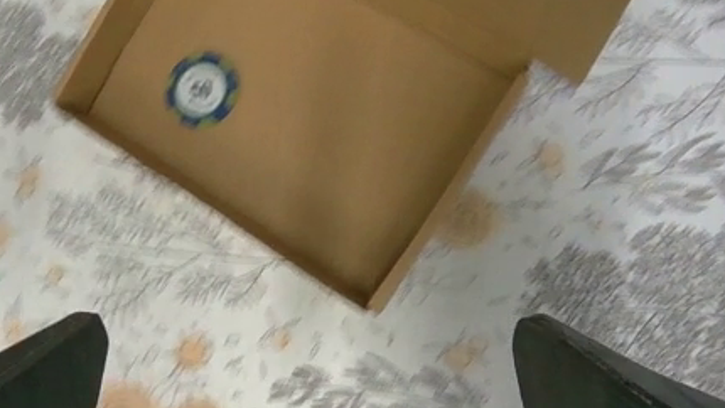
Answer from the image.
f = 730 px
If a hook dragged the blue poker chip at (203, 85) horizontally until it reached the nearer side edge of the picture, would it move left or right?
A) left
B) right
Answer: A
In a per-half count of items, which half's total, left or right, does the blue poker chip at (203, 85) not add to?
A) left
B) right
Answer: B
